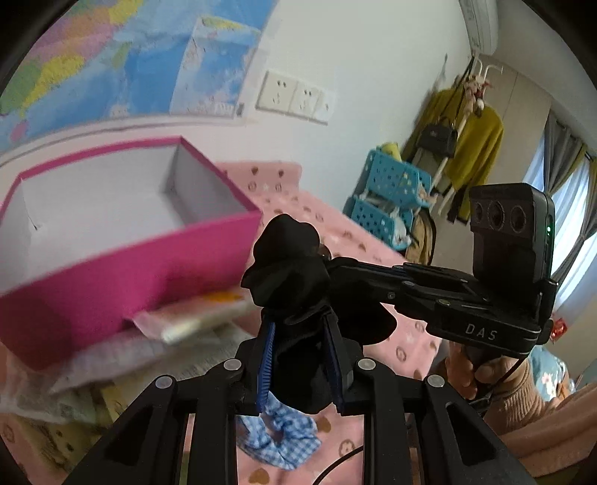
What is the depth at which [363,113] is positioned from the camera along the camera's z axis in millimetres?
612

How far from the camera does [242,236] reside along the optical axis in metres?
0.215

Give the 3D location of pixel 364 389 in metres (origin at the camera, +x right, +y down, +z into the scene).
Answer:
(0.023, 0.045, 0.071)

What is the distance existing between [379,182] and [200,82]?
747 millimetres

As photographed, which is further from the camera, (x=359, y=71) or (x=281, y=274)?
(x=359, y=71)

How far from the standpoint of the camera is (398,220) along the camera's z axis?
0.886m

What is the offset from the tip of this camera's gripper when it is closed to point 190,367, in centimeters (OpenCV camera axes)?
(-8.0, 4.2, 1.3)

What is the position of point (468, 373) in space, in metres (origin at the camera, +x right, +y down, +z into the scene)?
(0.131, 0.086, 0.127)

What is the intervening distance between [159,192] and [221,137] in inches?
6.21

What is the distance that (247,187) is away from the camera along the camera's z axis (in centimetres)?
47.8

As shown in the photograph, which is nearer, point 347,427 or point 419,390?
point 419,390

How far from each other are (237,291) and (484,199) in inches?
10.50

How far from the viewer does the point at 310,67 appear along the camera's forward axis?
37.5 centimetres

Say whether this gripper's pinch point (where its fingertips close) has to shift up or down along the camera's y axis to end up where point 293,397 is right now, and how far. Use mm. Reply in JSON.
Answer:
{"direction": "down", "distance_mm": 39}

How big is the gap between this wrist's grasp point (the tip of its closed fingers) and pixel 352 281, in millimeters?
41

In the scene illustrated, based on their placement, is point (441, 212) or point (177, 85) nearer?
point (177, 85)

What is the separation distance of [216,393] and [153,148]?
36.3cm

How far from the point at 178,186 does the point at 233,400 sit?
0.369m

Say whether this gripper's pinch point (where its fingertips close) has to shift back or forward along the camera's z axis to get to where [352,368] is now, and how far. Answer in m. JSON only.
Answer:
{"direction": "back", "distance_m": 0.051}

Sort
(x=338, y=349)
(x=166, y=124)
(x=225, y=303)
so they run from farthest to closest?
1. (x=166, y=124)
2. (x=225, y=303)
3. (x=338, y=349)

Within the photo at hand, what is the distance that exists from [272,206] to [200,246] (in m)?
0.288

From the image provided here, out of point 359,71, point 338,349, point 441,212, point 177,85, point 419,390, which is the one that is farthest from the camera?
point 441,212

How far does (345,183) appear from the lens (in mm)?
832

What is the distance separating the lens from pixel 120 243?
0.778 feet

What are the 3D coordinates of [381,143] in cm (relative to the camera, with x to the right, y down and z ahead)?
(34.3, -49.6, 82.2)

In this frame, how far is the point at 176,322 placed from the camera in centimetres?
14.4

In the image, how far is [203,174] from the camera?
0.272 metres
